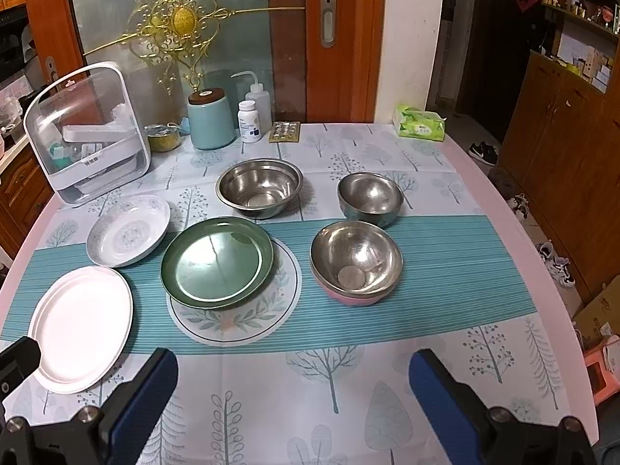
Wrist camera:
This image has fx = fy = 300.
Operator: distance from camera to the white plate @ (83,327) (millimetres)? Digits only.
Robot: 377
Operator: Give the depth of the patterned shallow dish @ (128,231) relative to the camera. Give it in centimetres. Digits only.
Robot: 49.9
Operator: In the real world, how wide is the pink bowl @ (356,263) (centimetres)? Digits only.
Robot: 11.9
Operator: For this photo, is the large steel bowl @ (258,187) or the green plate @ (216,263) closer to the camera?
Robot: green plate
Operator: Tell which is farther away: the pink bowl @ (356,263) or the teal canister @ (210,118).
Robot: teal canister
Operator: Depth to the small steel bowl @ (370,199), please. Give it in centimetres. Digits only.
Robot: 48.6
